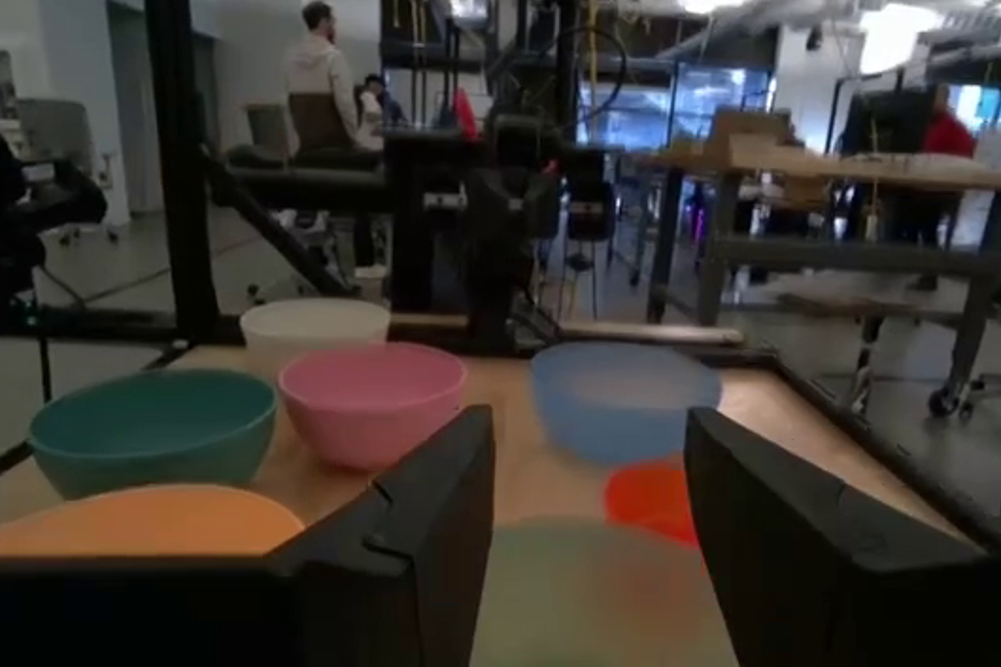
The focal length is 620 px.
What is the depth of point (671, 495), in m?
0.445
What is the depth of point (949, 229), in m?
2.436
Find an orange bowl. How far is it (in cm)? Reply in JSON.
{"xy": [165, 518], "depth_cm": 33.0}
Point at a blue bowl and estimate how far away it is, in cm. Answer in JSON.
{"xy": [618, 390], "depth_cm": 59.5}
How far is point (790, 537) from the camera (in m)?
0.068
